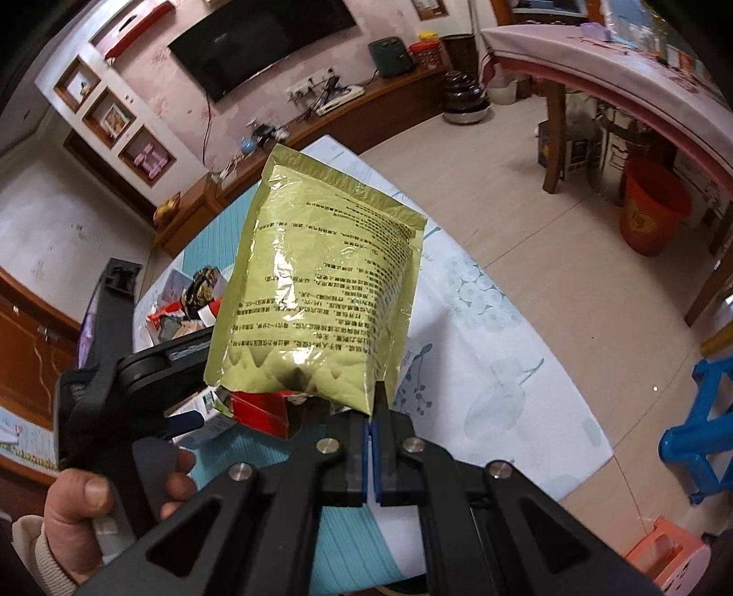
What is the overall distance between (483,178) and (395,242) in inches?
51.31

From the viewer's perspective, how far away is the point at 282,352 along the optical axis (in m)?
0.10

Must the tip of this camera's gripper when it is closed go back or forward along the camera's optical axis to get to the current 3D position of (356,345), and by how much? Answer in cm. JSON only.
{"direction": "back", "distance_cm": 2.4}

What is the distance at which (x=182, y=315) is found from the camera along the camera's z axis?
14.34 inches

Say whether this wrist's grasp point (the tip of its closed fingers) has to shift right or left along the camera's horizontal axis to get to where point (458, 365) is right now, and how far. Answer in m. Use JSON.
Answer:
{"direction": "right", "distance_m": 0.070}

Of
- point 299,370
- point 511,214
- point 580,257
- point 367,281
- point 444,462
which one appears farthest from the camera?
point 511,214

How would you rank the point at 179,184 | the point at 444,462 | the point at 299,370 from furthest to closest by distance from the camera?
the point at 179,184 → the point at 299,370 → the point at 444,462

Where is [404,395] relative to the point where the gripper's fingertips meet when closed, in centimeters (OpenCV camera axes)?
(2.8, 2.7, 8.6)

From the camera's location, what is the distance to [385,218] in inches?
5.90

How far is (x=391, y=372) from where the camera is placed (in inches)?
5.16

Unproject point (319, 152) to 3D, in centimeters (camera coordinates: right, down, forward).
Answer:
(-9.1, -30.9, 46.0)

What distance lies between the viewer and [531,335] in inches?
7.58

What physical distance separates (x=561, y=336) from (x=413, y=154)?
126.8cm

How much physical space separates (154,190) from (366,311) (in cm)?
213.1

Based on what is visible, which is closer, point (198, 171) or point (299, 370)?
point (299, 370)

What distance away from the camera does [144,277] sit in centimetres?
229.1

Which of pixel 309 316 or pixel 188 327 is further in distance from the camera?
pixel 188 327

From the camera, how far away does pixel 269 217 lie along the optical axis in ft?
0.39

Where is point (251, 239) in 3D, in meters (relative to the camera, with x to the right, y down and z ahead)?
(-0.052, -0.034, 0.116)

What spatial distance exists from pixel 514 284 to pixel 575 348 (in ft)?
1.02

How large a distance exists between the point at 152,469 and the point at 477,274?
0.892ft

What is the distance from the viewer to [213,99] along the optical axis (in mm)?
1184

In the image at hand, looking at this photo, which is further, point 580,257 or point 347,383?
point 580,257

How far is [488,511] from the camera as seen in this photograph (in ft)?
0.19

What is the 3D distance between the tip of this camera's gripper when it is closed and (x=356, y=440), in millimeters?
44

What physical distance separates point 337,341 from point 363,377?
0.02 m

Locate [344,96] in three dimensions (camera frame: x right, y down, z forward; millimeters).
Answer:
(-140, -1344, 1323)
